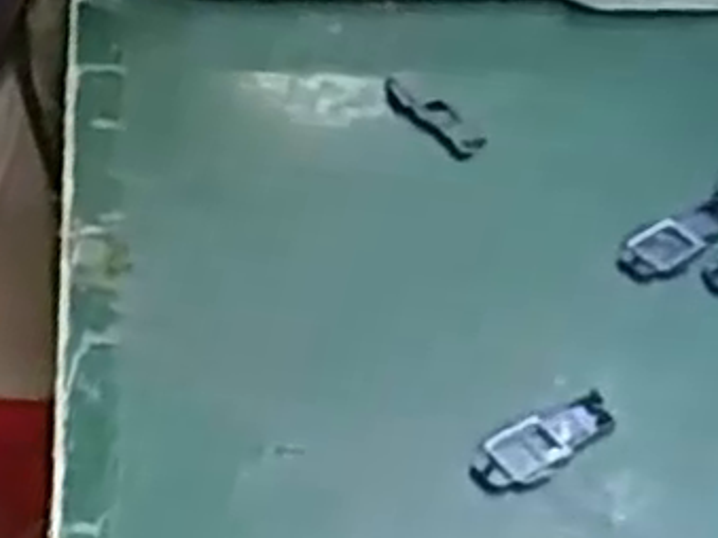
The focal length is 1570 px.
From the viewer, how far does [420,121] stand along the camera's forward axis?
46.9 centimetres

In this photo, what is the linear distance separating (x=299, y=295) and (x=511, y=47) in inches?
5.19

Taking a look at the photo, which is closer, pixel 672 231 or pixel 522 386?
pixel 522 386

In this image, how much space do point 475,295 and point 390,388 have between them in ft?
0.132

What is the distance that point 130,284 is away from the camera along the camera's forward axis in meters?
0.414

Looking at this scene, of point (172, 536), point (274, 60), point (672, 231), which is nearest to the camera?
point (172, 536)

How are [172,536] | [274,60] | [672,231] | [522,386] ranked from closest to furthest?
[172,536] < [522,386] < [672,231] < [274,60]

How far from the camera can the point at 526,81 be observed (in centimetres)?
48.9

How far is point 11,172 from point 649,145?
1.018 ft

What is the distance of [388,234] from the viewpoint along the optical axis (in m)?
0.436

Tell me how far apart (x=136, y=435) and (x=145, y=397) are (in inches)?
0.46

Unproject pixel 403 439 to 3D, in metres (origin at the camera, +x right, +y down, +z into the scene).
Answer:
(0.010, 0.041, 0.386)

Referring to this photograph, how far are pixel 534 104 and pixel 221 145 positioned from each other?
0.097m

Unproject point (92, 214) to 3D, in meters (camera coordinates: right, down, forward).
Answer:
(-0.073, -0.015, 0.429)

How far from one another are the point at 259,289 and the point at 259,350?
2.3 cm

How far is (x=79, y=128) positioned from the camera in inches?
17.99

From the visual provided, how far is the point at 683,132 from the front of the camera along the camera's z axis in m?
0.469

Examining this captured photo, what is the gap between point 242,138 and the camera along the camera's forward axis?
456 millimetres

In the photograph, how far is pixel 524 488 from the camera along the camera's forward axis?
1.253 feet

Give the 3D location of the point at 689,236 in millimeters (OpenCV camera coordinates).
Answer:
(90, -9, 442)

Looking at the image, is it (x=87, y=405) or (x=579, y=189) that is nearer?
(x=87, y=405)

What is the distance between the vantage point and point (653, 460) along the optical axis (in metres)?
0.390

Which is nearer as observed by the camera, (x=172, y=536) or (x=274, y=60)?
(x=172, y=536)
